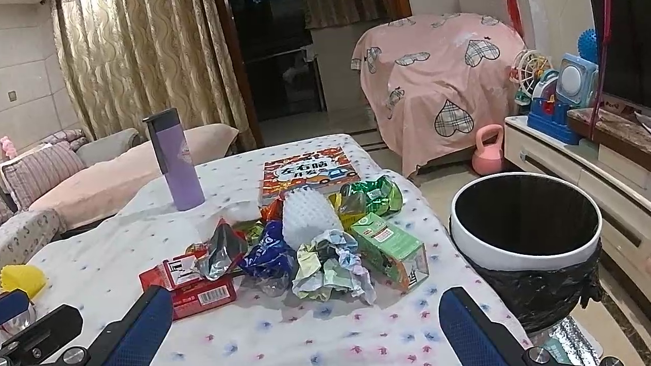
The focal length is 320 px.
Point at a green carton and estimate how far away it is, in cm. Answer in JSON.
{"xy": [388, 244], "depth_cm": 29.8}
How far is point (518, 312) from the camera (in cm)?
24.3
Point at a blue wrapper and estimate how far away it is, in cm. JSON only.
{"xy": [267, 254], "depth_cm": 32.5}
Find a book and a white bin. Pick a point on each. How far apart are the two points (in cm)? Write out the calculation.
Book: at (309, 169), depth ~ 56.5 cm
White bin: at (525, 223), depth ~ 38.4 cm
Difference across the image ~ 32.9 cm
Depth difference = 56.5 - 38.4 = 18.1 cm
Straight-line distance = sqrt(difference across the image**2 + depth difference**2) = sqrt(32.9**2 + 18.1**2) = 37.6 cm
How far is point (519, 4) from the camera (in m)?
1.115
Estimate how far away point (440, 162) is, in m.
1.535
